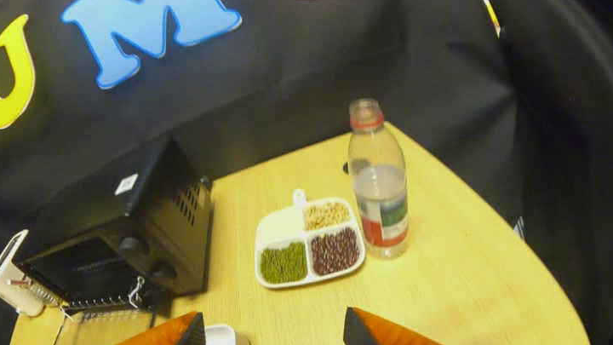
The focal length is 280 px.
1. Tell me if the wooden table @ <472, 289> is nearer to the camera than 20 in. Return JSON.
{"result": true}
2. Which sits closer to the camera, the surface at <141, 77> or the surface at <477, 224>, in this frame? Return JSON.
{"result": "surface at <477, 224>"}
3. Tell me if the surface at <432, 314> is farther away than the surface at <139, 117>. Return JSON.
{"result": false}
